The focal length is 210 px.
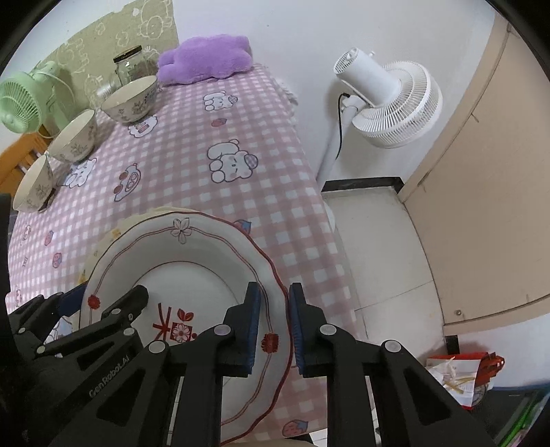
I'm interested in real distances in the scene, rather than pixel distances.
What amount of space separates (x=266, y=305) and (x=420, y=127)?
492 millimetres

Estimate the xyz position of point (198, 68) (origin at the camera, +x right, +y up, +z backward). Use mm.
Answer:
(-166, 372, -338)

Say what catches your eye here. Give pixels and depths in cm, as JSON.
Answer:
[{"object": "white floor fan", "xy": [388, 100], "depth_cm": 38.0}]

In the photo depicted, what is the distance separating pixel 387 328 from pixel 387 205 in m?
0.686

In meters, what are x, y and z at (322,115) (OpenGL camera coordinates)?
(0.176, 0.427, -0.649)

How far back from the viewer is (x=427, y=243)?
955mm

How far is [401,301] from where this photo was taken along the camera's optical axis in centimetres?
89.0

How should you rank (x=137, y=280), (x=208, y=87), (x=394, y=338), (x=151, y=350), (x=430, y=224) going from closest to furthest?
(x=151, y=350) → (x=137, y=280) → (x=208, y=87) → (x=394, y=338) → (x=430, y=224)

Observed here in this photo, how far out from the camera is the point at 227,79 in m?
0.375

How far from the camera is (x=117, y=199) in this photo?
23.6cm

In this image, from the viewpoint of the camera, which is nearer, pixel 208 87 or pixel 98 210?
pixel 98 210

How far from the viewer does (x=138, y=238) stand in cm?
14.6

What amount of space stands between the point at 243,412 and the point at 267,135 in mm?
315

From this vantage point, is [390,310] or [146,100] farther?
[390,310]

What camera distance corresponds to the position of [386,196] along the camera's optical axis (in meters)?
1.134

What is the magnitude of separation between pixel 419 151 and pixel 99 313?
4.085ft

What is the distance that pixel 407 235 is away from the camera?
3.397 feet

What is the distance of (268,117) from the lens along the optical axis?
0.996 ft
